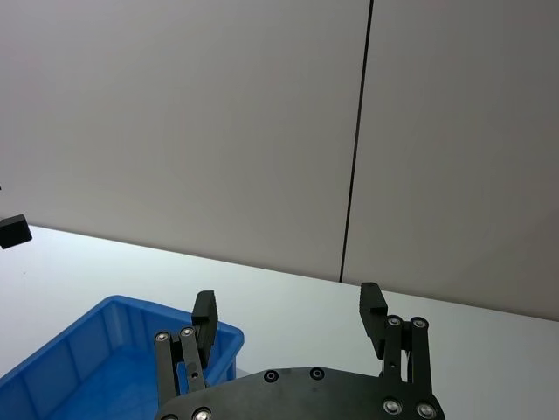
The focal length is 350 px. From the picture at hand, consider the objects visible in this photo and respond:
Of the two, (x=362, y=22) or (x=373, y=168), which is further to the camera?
(x=373, y=168)

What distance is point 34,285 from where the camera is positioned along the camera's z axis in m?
0.540

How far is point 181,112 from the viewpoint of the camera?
0.543 metres

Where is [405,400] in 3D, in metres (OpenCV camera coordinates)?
(0.038, 0.056, 0.101)

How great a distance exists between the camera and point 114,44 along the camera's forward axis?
531 millimetres

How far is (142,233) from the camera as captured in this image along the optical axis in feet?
2.170

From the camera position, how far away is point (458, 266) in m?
0.500

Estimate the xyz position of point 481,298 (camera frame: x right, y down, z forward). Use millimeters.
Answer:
(303, 131, 507)

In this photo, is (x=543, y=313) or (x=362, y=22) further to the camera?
(x=543, y=313)

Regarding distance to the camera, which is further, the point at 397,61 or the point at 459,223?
the point at 459,223

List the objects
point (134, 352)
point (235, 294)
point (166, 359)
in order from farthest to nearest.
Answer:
point (235, 294) → point (134, 352) → point (166, 359)

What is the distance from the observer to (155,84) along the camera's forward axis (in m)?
0.537

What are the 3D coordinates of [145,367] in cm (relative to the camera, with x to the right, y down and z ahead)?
(-15.3, 18.0, 39.5)

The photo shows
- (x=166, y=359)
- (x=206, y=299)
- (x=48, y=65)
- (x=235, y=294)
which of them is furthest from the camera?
(x=48, y=65)

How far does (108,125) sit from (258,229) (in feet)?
1.039

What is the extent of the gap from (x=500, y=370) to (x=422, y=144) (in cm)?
28.8

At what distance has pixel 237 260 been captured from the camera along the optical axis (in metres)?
0.619

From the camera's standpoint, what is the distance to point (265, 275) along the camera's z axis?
579 millimetres

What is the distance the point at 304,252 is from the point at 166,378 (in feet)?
1.477

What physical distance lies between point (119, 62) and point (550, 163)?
62.3 cm

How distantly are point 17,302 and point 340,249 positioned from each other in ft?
1.608

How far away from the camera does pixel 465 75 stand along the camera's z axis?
1.353 feet

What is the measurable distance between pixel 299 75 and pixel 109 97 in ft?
1.067
